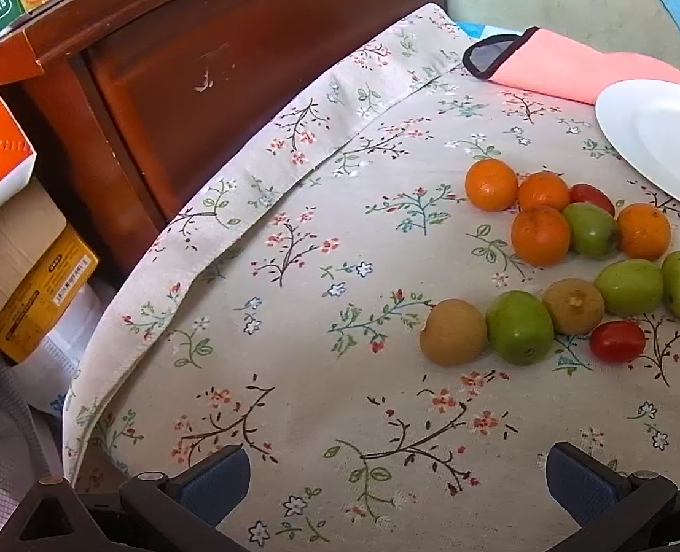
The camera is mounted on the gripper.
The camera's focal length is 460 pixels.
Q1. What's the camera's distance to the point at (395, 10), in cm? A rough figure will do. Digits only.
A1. 42

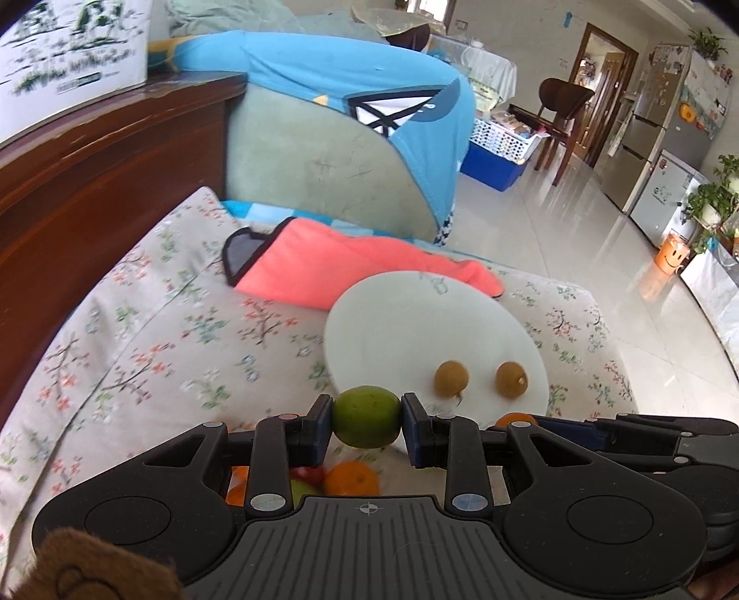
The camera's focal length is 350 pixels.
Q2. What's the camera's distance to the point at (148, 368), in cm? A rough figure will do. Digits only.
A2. 23

